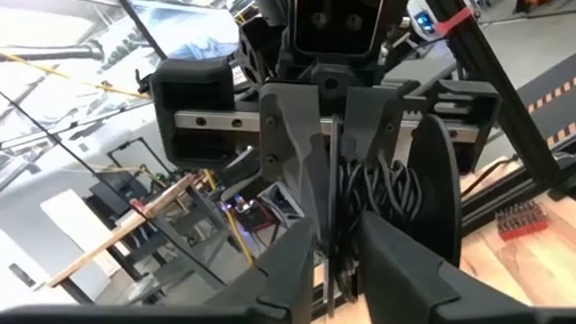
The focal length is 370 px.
Operator: Seen from the camera, which is farther off, the spot at (447, 273) or the spot at (379, 55)?
A) the spot at (379, 55) B) the spot at (447, 273)
Robot: A
Operator: The spot at (2, 26) to the spot at (432, 13), how far?
A) 622.8 in B) 313.0 in C) 79.0 in D) 157.3 in
Robot: D
Operator: How far away does the spot at (503, 94) sit from the point where this was shot?
A) 30.0 in B) 21.4 in C) 15.2 in
Robot: B
Operator: what is distance of the spot at (202, 209) to the camera
A) 134.3 in B) 237.7 in C) 420.8 in
Robot: A
